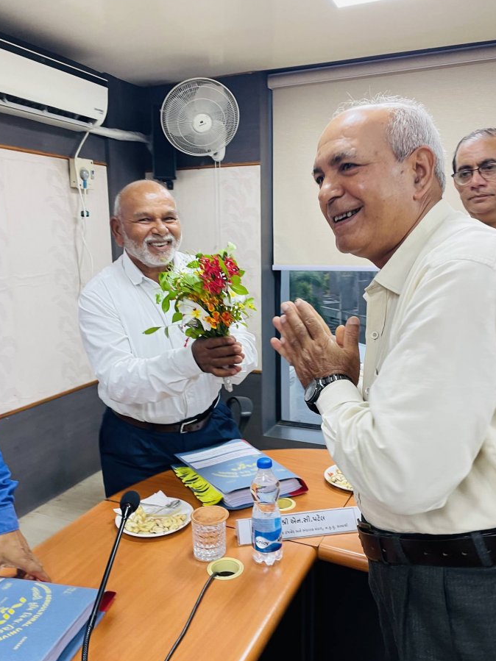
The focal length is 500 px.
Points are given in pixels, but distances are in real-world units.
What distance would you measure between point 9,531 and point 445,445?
105 cm

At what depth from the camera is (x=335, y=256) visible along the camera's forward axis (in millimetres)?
3583

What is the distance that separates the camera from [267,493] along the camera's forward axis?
1.33 meters

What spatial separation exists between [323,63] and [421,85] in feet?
2.19

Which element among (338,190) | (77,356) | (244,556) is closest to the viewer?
(338,190)

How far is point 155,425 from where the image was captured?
2056 mm

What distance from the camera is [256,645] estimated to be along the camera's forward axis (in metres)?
1.05

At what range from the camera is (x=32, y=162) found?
119 inches

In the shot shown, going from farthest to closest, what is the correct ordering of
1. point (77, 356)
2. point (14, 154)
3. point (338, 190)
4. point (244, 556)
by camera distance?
point (77, 356)
point (14, 154)
point (244, 556)
point (338, 190)

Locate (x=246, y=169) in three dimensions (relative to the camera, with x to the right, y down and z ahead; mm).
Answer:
(-8, -1173, 3602)

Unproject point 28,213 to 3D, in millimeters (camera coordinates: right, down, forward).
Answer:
(-1346, -717, 3028)

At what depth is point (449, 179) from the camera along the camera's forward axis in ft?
10.4

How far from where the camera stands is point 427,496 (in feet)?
2.89

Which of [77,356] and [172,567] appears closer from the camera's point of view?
[172,567]

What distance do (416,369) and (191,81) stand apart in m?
2.90

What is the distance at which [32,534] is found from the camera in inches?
115

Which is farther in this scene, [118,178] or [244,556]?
[118,178]

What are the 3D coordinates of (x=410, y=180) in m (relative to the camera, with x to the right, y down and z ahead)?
(0.36, -0.33, 1.09)

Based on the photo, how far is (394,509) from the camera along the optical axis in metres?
0.93

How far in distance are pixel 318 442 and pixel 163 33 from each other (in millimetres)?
2858

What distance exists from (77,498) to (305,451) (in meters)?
1.96

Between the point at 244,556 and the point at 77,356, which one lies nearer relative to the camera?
the point at 244,556

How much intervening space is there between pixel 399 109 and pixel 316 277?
2775 millimetres
